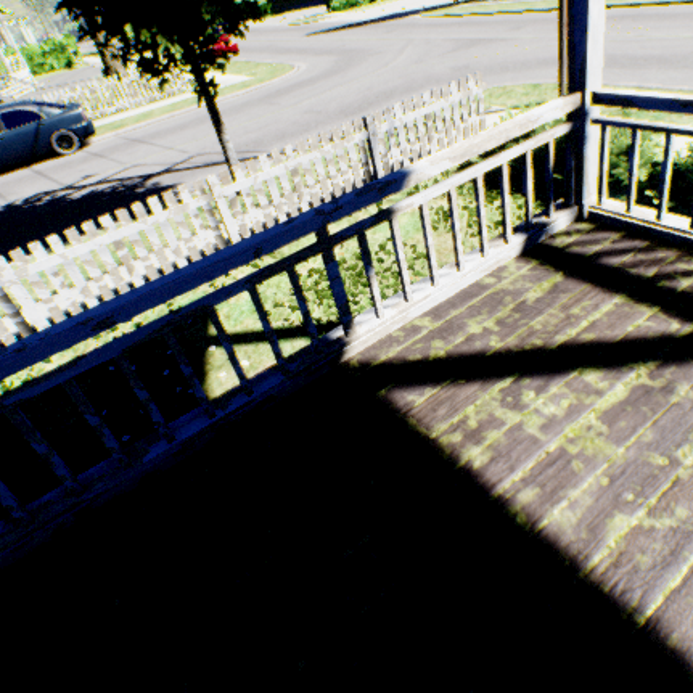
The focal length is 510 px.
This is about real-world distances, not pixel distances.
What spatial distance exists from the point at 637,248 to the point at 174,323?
3405 millimetres

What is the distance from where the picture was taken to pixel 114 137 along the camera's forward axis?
16525 mm

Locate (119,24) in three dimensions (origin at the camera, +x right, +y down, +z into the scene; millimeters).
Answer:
(-3288, -4715, 7364)

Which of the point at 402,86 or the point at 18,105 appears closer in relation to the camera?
the point at 402,86

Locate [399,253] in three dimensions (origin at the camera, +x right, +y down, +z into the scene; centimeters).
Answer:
(38, -65, 349)

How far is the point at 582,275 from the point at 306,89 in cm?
1530

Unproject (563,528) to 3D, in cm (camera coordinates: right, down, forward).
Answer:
(99, 81, 234)

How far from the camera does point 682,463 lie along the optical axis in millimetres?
2416

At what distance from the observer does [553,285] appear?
3.71 metres

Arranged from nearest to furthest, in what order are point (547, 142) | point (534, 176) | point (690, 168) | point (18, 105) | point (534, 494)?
point (534, 494), point (547, 142), point (690, 168), point (534, 176), point (18, 105)

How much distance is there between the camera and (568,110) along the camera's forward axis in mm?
3723

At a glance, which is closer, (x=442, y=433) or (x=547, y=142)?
(x=442, y=433)

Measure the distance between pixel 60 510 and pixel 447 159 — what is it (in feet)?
10.2

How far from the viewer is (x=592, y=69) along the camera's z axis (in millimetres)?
3600

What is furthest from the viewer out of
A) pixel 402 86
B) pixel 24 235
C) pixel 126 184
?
pixel 402 86

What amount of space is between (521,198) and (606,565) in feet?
19.4

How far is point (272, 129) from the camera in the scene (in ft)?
43.0

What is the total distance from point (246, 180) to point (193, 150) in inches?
286

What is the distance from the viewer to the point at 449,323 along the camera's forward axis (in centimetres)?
365

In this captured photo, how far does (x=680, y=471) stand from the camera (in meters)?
2.39

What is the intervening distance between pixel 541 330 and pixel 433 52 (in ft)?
56.4

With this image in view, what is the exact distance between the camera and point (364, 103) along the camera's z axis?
1329cm

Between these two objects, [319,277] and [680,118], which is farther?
[680,118]
